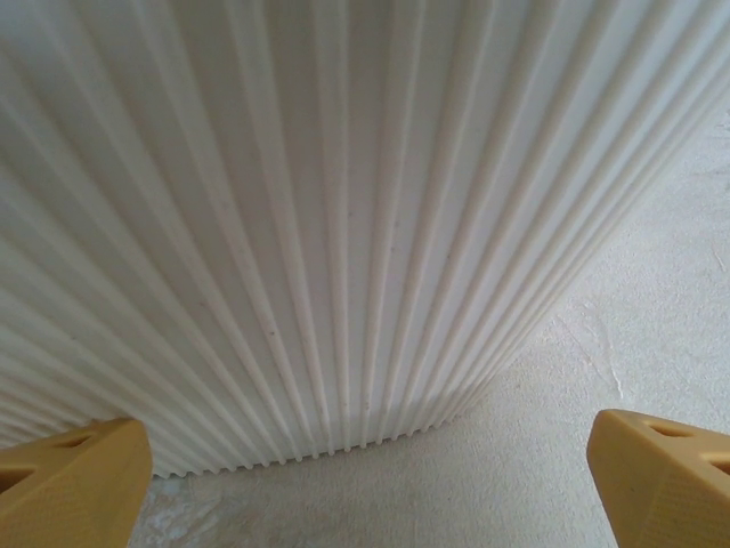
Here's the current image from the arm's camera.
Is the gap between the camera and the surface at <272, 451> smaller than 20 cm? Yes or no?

yes

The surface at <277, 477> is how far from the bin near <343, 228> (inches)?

about 4.3 in

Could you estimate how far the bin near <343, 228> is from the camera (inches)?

about 2.4 in

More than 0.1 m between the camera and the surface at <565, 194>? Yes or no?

no

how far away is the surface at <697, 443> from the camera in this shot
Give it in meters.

about 0.074 m

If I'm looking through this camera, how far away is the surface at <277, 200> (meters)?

about 0.056 m

